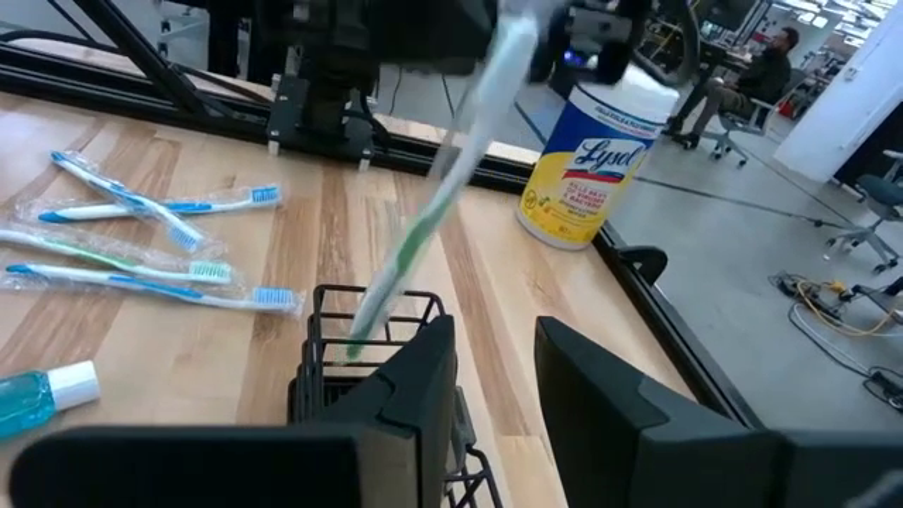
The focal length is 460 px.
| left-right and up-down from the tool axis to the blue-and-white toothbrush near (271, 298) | Left: 15.2 cm; down: 10.1 cm |
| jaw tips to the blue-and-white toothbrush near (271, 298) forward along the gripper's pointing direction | 22.6 cm |
